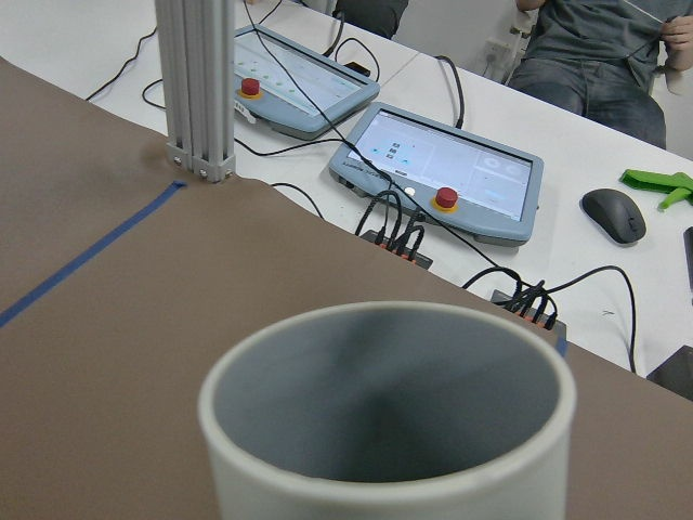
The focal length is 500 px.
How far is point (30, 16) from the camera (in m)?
0.91
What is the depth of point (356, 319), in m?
0.15
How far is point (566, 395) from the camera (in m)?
0.11
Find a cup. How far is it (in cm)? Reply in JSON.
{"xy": [371, 411], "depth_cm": 15.8}
